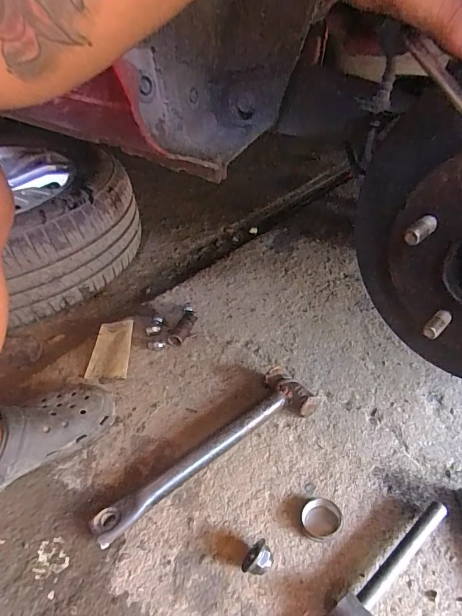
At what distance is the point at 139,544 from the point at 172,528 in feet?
0.133

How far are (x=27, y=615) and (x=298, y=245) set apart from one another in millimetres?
857

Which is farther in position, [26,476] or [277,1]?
[26,476]

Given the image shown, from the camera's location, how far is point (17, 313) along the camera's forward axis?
752mm

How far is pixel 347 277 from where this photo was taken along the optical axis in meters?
0.849

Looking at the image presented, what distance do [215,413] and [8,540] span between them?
30.2 cm

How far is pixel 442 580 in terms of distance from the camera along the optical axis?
0.371 m

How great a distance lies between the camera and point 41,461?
1.759 feet

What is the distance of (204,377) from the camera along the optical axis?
65.9 centimetres

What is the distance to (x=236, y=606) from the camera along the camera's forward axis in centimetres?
38.2

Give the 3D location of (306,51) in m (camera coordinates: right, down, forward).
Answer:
(0.092, -0.291, 0.489)

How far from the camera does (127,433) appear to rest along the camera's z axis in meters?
0.588

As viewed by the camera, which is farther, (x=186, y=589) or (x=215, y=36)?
(x=215, y=36)

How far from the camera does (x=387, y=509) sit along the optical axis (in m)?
0.441

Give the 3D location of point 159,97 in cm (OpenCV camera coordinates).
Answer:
(-7.6, -23.4, 49.6)

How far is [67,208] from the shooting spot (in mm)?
774

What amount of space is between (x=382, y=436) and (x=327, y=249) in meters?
0.537

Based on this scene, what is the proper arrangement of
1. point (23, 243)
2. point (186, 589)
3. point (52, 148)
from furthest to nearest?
point (52, 148), point (23, 243), point (186, 589)

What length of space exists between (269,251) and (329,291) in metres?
0.215

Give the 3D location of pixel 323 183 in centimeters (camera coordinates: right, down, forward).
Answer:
(28.8, -36.5, 120.9)

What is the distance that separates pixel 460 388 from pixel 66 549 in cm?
60.6

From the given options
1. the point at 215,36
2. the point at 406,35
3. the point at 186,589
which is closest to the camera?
the point at 406,35
